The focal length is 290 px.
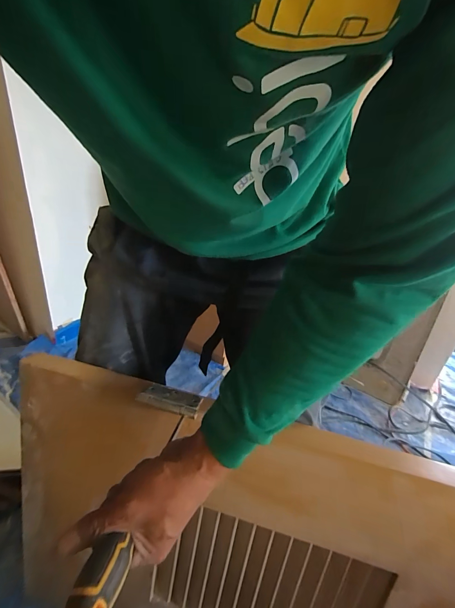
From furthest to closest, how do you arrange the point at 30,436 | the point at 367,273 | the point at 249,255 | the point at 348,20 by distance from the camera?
the point at 30,436 → the point at 249,255 → the point at 367,273 → the point at 348,20

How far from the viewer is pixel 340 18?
0.12 m

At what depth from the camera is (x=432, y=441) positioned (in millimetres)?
1189

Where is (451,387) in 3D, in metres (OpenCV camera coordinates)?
(1.185, 0.440, 1.527)

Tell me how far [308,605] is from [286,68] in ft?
2.34

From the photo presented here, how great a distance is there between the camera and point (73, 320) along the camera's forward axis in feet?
4.48

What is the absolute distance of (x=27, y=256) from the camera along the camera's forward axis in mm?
1359

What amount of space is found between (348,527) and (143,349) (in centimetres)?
41.1

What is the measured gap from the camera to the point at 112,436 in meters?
0.50

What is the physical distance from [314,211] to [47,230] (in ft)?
3.59

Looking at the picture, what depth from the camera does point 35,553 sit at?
0.59 metres

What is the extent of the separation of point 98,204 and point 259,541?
1.24m

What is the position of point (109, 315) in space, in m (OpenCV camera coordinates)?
(-0.198, 0.019, 0.487)

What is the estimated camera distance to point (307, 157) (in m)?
0.28

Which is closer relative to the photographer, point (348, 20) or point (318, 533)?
point (348, 20)

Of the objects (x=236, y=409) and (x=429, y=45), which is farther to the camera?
(x=236, y=409)

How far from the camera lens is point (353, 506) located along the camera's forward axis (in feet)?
1.31

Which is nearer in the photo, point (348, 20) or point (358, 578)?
point (348, 20)

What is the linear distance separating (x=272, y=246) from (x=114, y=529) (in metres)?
0.36

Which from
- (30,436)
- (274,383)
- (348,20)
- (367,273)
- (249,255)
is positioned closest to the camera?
(348,20)

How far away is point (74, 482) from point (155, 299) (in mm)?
337

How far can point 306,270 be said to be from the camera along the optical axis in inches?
10.21

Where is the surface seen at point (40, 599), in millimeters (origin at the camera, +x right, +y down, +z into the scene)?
(-393, 620, 606)
